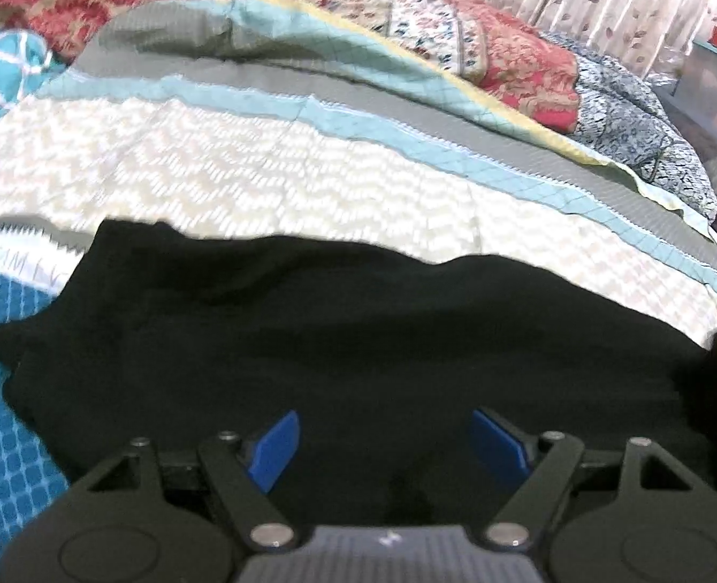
Input: I'd like to know which is nearer the camera: point 549,300 or point 332,197.
Output: point 549,300
Input: Depth estimate for point 421,40, please.
Output: roughly 57 centimetres
Input: For this image, determine the depth of point 694,101.
Output: roughly 88 centimetres
Input: Tell me the distance from the viewpoint to point 83,250.
Output: roughly 23 centimetres
